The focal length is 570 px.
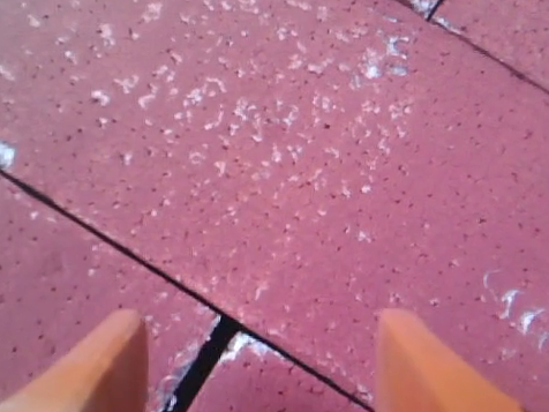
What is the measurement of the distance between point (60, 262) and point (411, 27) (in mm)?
137

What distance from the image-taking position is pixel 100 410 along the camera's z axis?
8.4cm

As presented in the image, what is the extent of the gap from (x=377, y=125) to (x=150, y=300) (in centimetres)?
9.1

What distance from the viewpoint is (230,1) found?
0.623ft

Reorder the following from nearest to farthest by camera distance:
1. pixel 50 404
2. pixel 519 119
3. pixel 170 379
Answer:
pixel 50 404 < pixel 170 379 < pixel 519 119

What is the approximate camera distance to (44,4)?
0.18m

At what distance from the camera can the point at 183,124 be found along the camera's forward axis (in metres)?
0.18

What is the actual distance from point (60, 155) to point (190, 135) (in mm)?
40

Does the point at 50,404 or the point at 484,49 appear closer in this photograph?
the point at 50,404

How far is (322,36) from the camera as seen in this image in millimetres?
191

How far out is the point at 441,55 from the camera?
19.4 cm

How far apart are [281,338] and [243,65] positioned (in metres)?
0.09

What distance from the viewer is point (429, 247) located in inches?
7.10

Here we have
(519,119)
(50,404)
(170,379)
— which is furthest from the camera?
(519,119)

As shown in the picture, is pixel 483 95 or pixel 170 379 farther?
pixel 483 95

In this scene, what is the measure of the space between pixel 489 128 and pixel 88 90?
0.13 m

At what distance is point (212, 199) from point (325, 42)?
66 millimetres

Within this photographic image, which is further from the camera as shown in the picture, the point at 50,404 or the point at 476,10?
the point at 476,10

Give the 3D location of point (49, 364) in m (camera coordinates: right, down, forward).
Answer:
(-0.064, 0.045, 0.161)

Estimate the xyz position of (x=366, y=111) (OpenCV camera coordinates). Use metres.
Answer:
(0.030, -0.031, 0.187)

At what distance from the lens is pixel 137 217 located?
0.566ft

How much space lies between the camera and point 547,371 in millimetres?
176

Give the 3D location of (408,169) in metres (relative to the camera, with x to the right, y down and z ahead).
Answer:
(0.044, -0.012, 0.185)
